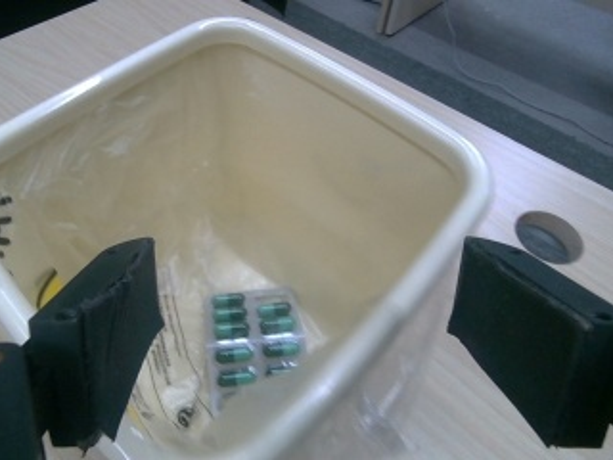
[request] I want to know how far pixel (x=138, y=66) is from the printed sheet at pixel (x=169, y=374).
A. 0.12 m
B. 0.39 m
C. 0.26 m
D. 0.17 m
[reply] D. 0.17 m
[request] Find out if the printed sheet at pixel (x=169, y=374) is farther than 0.5 m from the camera
A. Yes
B. No
[reply] B. No
[request] the camera and the round grey hole cover at pixel (x=550, y=236) less than 0.22 m apart?
A. Yes
B. No
[reply] B. No
[request] The round grey hole cover at pixel (x=550, y=236) and pixel (x=552, y=133): distance?
A. 2.40 m
B. 1.26 m
C. 0.35 m
D. 0.66 m
[reply] B. 1.26 m
[request] Looking at this photo, what's the depth of pixel (x=0, y=188)?
A. 0.08 m
B. 0.15 m
[reply] B. 0.15 m
[request] Is pixel (x=552, y=133) out past 2 m from the camera?
A. No
B. Yes
[reply] A. No
[request] i need the depth for pixel (x=489, y=420)
A. 0.12 m
B. 0.37 m
C. 0.25 m
D. 0.17 m
[reply] C. 0.25 m
